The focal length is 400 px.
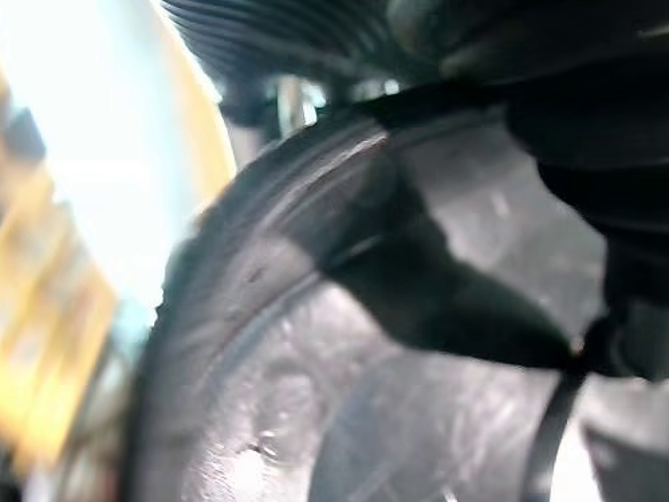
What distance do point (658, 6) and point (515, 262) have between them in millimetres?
65

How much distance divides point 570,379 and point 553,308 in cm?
2.1

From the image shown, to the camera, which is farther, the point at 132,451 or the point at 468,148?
the point at 468,148

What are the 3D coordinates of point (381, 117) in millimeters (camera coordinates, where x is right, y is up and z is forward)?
(8, 22, 70)

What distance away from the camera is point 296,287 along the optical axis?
0.078 m

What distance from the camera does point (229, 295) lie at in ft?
0.218

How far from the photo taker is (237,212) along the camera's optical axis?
2.57 inches

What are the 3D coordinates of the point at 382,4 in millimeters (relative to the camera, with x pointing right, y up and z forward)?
(9, 42, 73)

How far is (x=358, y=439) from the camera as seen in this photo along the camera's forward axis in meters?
0.082

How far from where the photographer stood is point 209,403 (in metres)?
0.067

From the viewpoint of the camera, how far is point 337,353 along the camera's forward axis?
8.3 centimetres

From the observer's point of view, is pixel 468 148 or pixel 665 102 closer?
pixel 665 102

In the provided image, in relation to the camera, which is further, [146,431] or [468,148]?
[468,148]

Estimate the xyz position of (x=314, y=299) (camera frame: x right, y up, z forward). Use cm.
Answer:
(-0.4, -1.0, 8.0)

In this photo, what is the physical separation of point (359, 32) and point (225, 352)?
0.063 meters

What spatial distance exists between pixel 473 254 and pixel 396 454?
49 millimetres

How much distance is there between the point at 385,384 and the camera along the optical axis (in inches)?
3.41

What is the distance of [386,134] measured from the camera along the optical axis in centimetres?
7.1

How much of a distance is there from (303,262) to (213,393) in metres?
0.027

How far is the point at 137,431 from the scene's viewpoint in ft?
0.186

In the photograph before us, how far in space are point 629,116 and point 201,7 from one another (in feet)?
0.260
